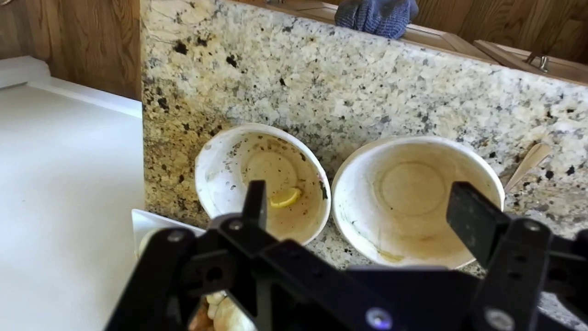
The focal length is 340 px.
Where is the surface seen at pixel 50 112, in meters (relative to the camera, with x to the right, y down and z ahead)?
(-1.058, -0.232, 1.451)

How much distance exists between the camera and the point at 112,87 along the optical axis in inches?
65.34

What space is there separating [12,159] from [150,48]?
38.23 inches

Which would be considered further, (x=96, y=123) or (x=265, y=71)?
(x=96, y=123)

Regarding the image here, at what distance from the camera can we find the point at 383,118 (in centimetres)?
44.5

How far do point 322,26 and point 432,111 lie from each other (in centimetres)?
17.4

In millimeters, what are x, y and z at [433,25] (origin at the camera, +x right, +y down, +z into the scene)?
(482, -492, 1180)

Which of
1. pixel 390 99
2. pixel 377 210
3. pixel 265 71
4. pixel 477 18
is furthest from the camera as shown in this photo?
pixel 477 18

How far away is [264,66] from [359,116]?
0.480 feet

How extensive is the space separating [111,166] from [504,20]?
4.695ft

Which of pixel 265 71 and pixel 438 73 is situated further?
pixel 265 71

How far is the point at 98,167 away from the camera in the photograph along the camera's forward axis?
117.5 centimetres

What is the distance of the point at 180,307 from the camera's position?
0.306ft

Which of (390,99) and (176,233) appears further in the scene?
(390,99)

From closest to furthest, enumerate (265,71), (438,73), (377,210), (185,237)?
(185,237) < (438,73) < (265,71) < (377,210)

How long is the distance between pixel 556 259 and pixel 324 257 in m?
0.479

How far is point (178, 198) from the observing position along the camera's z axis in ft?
1.994

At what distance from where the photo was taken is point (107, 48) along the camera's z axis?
5.144ft

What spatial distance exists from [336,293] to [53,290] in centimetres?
90.9

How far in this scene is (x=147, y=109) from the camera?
0.543 metres

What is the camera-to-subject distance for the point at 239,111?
500 millimetres

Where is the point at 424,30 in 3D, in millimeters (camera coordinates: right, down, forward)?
(397, -423, 1046)

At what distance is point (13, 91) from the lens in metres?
1.551
